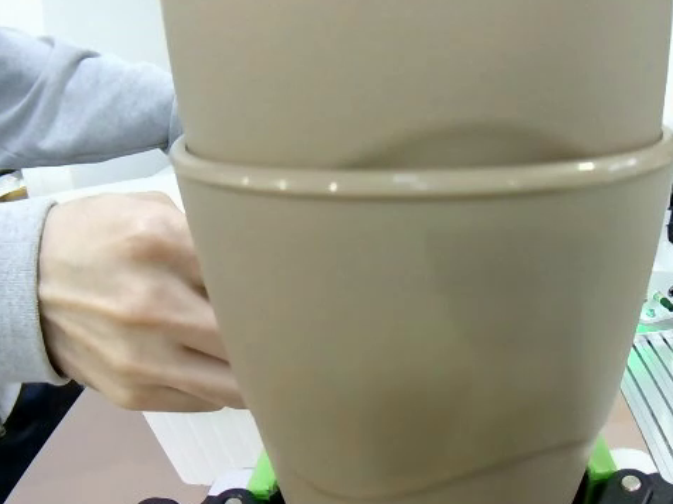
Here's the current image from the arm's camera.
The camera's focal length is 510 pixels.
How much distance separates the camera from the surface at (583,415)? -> About 7.5 centimeters.
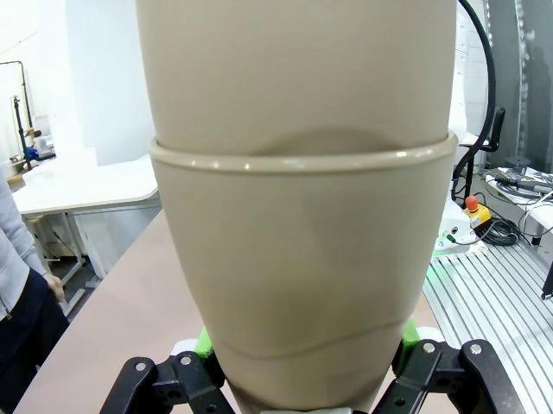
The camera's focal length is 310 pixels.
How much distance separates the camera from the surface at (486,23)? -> About 261.4 centimeters.
